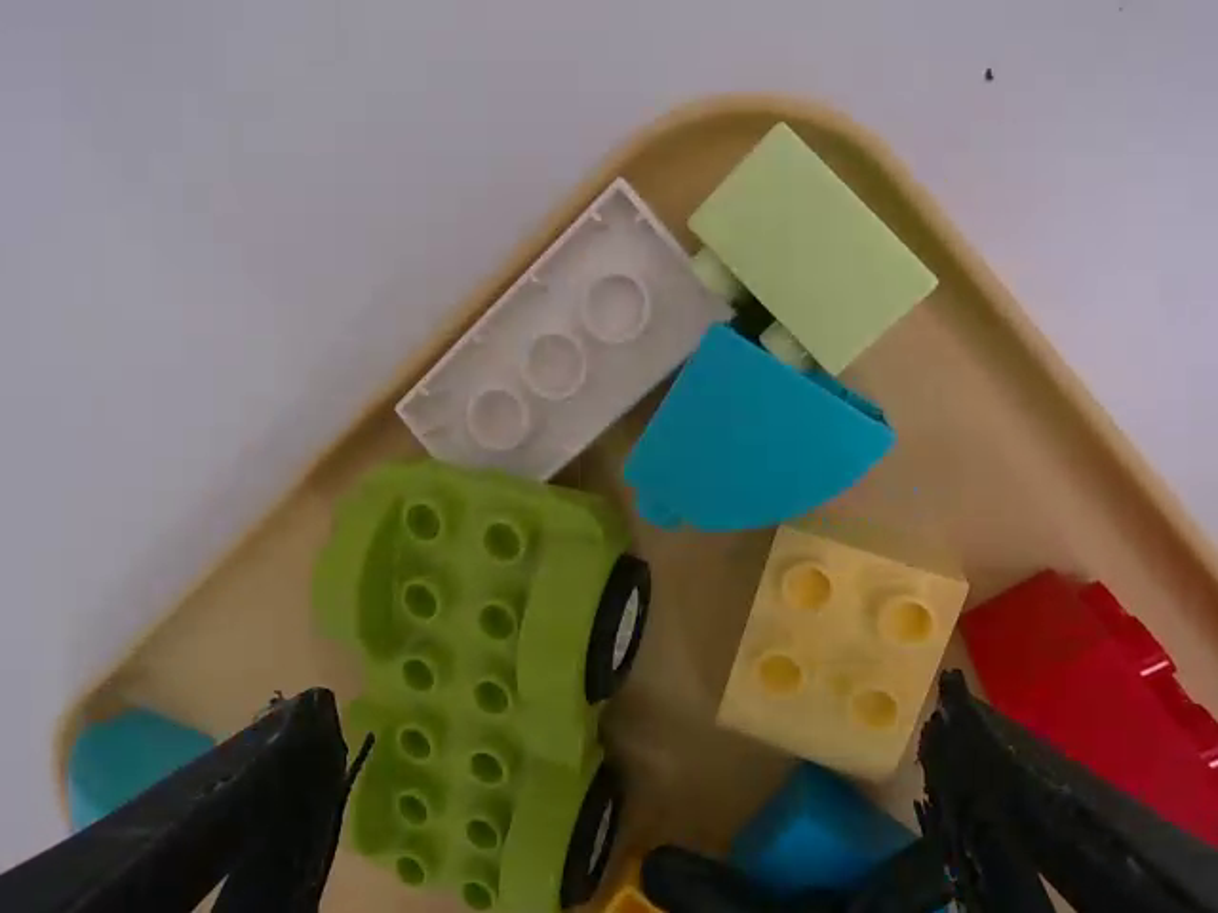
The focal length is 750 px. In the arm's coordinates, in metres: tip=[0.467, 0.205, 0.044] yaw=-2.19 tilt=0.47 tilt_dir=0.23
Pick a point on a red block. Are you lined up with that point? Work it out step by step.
Red block: at (1072, 666)
Spot straight below the gripper: (736, 589)
Offset right in the picture ~ 0.057 m
Offset up in the picture ~ 0.001 m
Picture right, in the arm's axes = (cos(yaw), sin(yaw)) = (cos(-2.19), sin(-2.19)) = (-0.580, -0.814)
Picture up, in the arm's axes = (-sin(yaw), cos(yaw)) = (0.814, -0.580)
Move = offset right * picture right + offset up * picture up = 0.057 * (-0.580, -0.814) + 0.001 * (0.814, -0.580) = (-0.032, -0.047) m
Target = tip + move = (0.467, 0.205) + (-0.032, -0.047) = (0.435, 0.158) m
Distance to move = sqrt((-0.032)**2 + (-0.047)**2) = 0.057 m
Lined up (within 0.02 m)? 0.057 >= 0.02, so no
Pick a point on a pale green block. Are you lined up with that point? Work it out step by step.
Pale green block: at (805, 246)
Spot straight below the gripper: (736, 589)
Offset right in the picture ~ 0.016 m
Offset up in the picture ~ 0.063 m
Picture right, in the arm's axes = (cos(yaw), sin(yaw)) = (cos(-2.19), sin(-2.19)) = (-0.580, -0.814)
Picture up, in the arm's axes = (-sin(yaw), cos(yaw)) = (0.814, -0.580)
Move = offset right * picture right + offset up * picture up = 0.016 * (-0.580, -0.814) + 0.063 * (0.814, -0.580) = (0.042, -0.050) m
Target = tip + move = (0.467, 0.205) + (0.042, -0.050) = (0.509, 0.155) m
Distance to move = sqrt(0.042**2 + (-0.050)**2) = 0.065 m
Lined up (within 0.02 m)? 0.065 >= 0.02, so no
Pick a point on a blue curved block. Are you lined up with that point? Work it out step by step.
Blue curved block: at (750, 442)
Spot straight below the gripper: (736, 589)
Offset right in the picture ~ 0.009 m
Offset up in the picture ~ 0.034 m
Picture right, in the arm's axes = (cos(yaw), sin(yaw)) = (cos(-2.19), sin(-2.19)) = (-0.580, -0.814)
Picture up, in the arm's axes = (-sin(yaw), cos(yaw)) = (0.814, -0.580)
Move = offset right * picture right + offset up * picture up = 0.009 * (-0.580, -0.814) + 0.034 * (0.814, -0.580) = (0.022, -0.027) m
Target = tip + move = (0.467, 0.205) + (0.022, -0.027) = (0.489, 0.178) m
Distance to move = sqrt(0.022**2 + (-0.027)**2) = 0.035 m
Lined up (within 0.02 m)? 0.035 >= 0.02, so no
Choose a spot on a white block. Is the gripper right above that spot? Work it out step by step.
White block: at (611, 309)
Spot straight below the gripper: (736, 589)
Offset right in the picture ~ -0.020 m
Offset up in the picture ~ 0.056 m
Picture right, in the arm's axes = (cos(yaw), sin(yaw)) = (cos(-2.19), sin(-2.19)) = (-0.580, -0.814)
Picture up, in the arm's axes = (-sin(yaw), cos(yaw)) = (0.814, -0.580)
Move = offset right * picture right + offset up * picture up = -0.020 * (-0.580, -0.814) + 0.056 * (0.814, -0.580) = (0.057, -0.016) m
Target = tip + move = (0.467, 0.205) + (0.057, -0.016) = (0.524, 0.189) m
Distance to move = sqrt(0.057**2 + (-0.016)**2) = 0.059 m
Lined up (within 0.02 m)? 0.059 >= 0.02, so no
